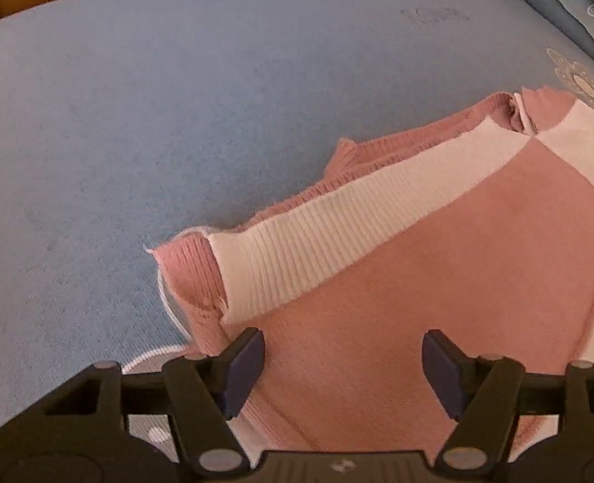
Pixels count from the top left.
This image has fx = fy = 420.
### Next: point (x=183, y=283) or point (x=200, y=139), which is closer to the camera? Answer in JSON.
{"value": "point (x=183, y=283)"}

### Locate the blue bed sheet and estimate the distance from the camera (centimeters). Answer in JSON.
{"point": [96, 97], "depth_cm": 22}

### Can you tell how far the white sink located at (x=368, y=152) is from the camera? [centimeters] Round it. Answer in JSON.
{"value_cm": null}

